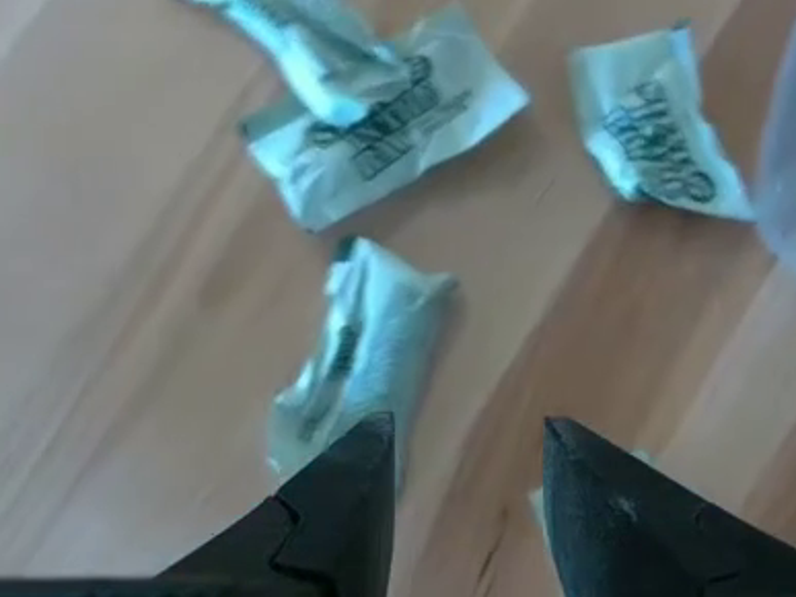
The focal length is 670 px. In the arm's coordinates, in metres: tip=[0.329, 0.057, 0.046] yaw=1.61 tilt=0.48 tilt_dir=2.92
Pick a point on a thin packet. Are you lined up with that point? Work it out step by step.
Thin packet: pixel (363, 373)
Where the gripper would land: (434, 439)
Offset right in the image ≈ -0.017 m
Offset up in the image ≈ 0.015 m
Image right, in the arm's axes = (cos(yaw), sin(yaw)) = (cos(1.61), sin(1.61)) = (-0.039, 0.999)
Image up, in the arm's axes = (-sin(yaw), cos(yaw)) = (-0.999, -0.039)
Move = offset right × image right + offset up × image up = -0.017 × (-0.039, 0.999) + 0.015 × (-0.999, -0.039) = (-0.014, -0.018) m
New position = tip + move = (0.329, 0.057) + (-0.014, -0.018) = (0.315, 0.039) m
Length of the move = √((-0.014)² + (-0.018)²) = 0.023 m
Lined up (within 0.02 m)? 0.023 ≥ 0.02, so no
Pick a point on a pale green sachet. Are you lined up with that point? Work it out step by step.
Pale green sachet: pixel (336, 165)
Where the gripper would land: (434, 439)
Offset right in the image ≈ -0.024 m
Offset up in the image ≈ 0.061 m
Image right, in the arm's axes = (cos(yaw), sin(yaw)) = (cos(1.61), sin(1.61)) = (-0.039, 0.999)
Image up, in the arm's axes = (-sin(yaw), cos(yaw)) = (-0.999, -0.039)
Move = offset right × image right + offset up × image up = -0.024 × (-0.039, 0.999) + 0.061 × (-0.999, -0.039) = (-0.060, -0.026) m
New position = tip + move = (0.329, 0.057) + (-0.060, -0.026) = (0.269, 0.031) m
Length of the move = √((-0.060)² + (-0.026)²) = 0.065 m
Lined up (within 0.02 m)? 0.065 ≥ 0.02, so no
